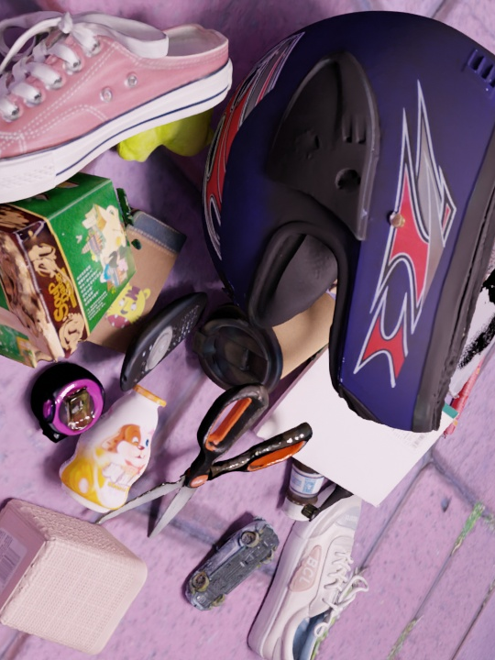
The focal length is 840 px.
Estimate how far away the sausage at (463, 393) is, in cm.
118.9
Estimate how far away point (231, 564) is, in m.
0.91
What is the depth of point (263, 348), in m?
0.76
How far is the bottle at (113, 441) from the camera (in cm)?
72.0
